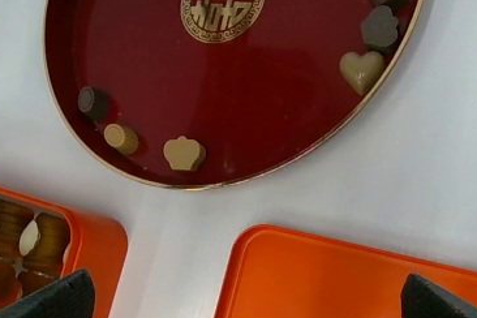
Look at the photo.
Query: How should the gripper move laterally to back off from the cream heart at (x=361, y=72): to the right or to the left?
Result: left
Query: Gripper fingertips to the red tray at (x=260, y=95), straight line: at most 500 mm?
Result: yes
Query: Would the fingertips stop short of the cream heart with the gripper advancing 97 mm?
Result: yes
